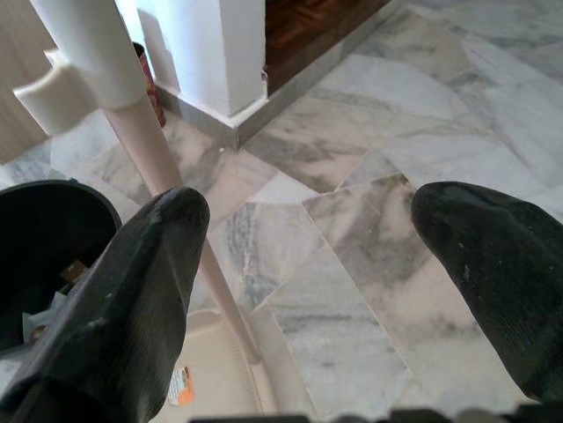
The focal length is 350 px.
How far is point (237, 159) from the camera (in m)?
1.046
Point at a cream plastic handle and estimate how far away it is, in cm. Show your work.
Position in the image: (57, 100)
Opposite edges: (29, 113), (77, 74)
Size in the image = sqrt((77 - 29)^2 + (113 - 74)^2) = 62 px
True size ≈ 2.0 cm
Distance from the camera = focal length * true size / size in the image = 350 * 2.0 / 62 = 11.3 cm
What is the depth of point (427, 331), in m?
0.773
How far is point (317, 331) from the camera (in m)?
0.761
